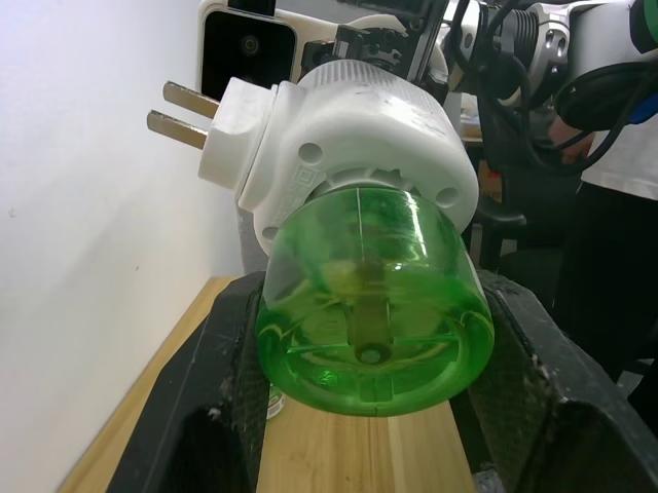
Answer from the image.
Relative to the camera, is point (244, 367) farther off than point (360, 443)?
no
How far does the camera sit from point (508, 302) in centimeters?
approximately 7.4 centimeters
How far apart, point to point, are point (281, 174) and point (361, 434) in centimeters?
approximately 25.7 centimeters
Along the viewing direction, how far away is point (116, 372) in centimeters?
approximately 34.0 centimeters
